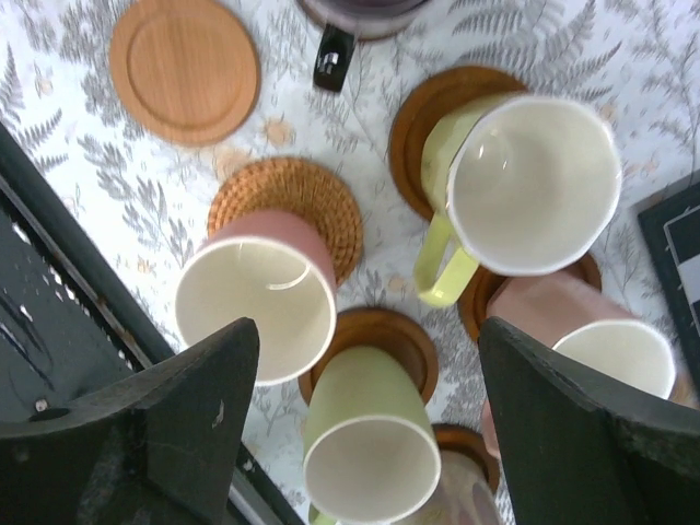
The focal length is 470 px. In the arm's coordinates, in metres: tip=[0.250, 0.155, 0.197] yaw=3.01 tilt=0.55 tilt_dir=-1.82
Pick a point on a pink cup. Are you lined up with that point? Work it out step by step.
Pink cup: at (258, 273)
Going straight down, the gripper lands at: (352, 206)
Error right in the image ≈ -0.065 m
Error up in the image ≈ -0.041 m
Image right, in the arm's axes = (cos(yaw), sin(yaw)) = (cos(3.01), sin(3.01)) = (-0.991, 0.131)
Image up, in the arm's axes = (-sin(yaw), cos(yaw)) = (-0.131, -0.991)
Move = error right * image right + error up * image up = -0.065 * (-0.991, 0.131) + (-0.041) * (-0.131, -0.991) = (0.070, 0.032) m
Goal = tip + move = (0.250, 0.155) + (0.070, 0.032) = (0.320, 0.187) m
Distance to move = sqrt(0.070^2 + 0.032^2) = 0.077 m
Lined up (within 0.02 m)? 0.077 >= 0.02, so no
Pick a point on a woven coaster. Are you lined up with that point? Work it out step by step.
Woven coaster: at (290, 185)
Going straight down, the gripper lands at: (352, 206)
Error right in the image ≈ -0.042 m
Error up in the image ≈ 0.017 m
Image right, in the arm's axes = (cos(yaw), sin(yaw)) = (cos(3.01), sin(3.01)) = (-0.991, 0.131)
Image up, in the arm's axes = (-sin(yaw), cos(yaw)) = (-0.131, -0.991)
Move = error right * image right + error up * image up = -0.042 * (-0.991, 0.131) + 0.017 * (-0.131, -0.991) = (0.039, -0.022) m
Goal = tip + move = (0.250, 0.155) + (0.039, -0.022) = (0.289, 0.133) m
Distance to move = sqrt(0.039^2 + (-0.022)^2) = 0.045 m
Lined up (within 0.02 m)? 0.045 >= 0.02, so no
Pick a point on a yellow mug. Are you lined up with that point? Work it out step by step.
Yellow mug: at (518, 155)
Going straight down, the gripper lands at: (352, 206)
Error right in the image ≈ 0.102 m
Error up in the image ≈ 0.037 m
Image right, in the arm's axes = (cos(yaw), sin(yaw)) = (cos(3.01), sin(3.01)) = (-0.991, 0.131)
Image up, in the arm's axes = (-sin(yaw), cos(yaw)) = (-0.131, -0.991)
Move = error right * image right + error up * image up = 0.102 * (-0.991, 0.131) + 0.037 * (-0.131, -0.991) = (-0.106, -0.023) m
Goal = tip + move = (0.250, 0.155) + (-0.106, -0.023) = (0.144, 0.132) m
Distance to move = sqrt((-0.106)^2 + (-0.023)^2) = 0.108 m
Lined up (within 0.02 m)? 0.108 >= 0.02, so no
